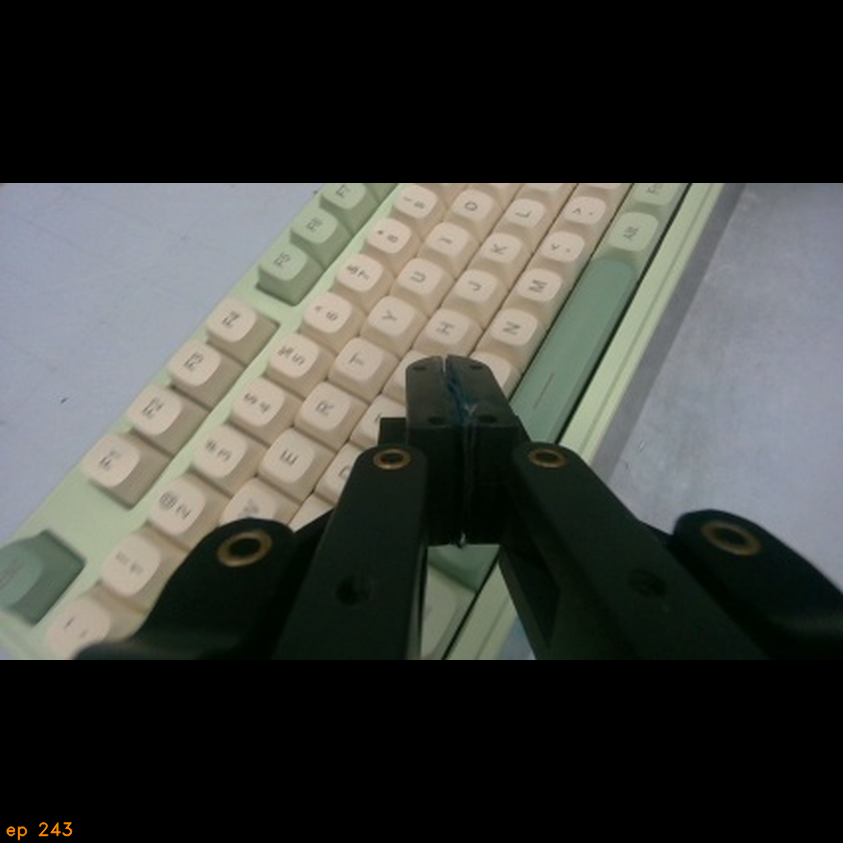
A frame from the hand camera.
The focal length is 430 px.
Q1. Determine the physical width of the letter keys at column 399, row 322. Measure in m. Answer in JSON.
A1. {"answer_m": 0.017}

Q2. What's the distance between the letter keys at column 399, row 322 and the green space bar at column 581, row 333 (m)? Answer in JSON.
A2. {"answer_m": 0.059}

